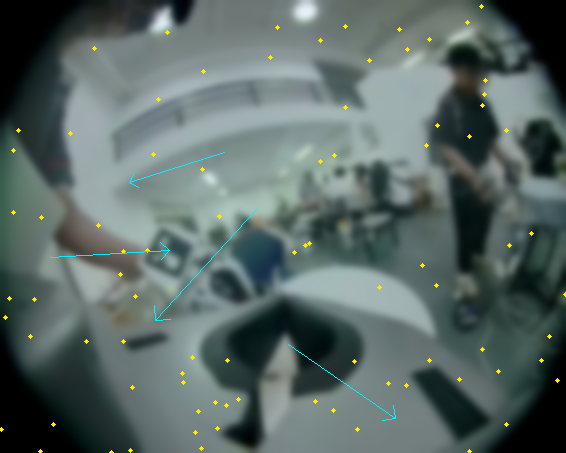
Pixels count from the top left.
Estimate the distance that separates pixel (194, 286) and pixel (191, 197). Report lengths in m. Best guess: 5.44 metres.
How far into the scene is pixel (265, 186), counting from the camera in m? Close to 5.19 metres.
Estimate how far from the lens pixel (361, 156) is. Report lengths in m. I'd estimate 2.96 metres.
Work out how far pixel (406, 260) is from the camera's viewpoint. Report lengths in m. I'd estimate 1.20 metres.
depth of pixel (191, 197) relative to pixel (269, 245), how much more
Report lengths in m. Around 3.19 metres, I think.
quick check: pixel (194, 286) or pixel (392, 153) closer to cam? Pretty sure it's pixel (194, 286).
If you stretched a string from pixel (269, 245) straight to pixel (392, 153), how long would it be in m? The distance is about 4.20 metres.
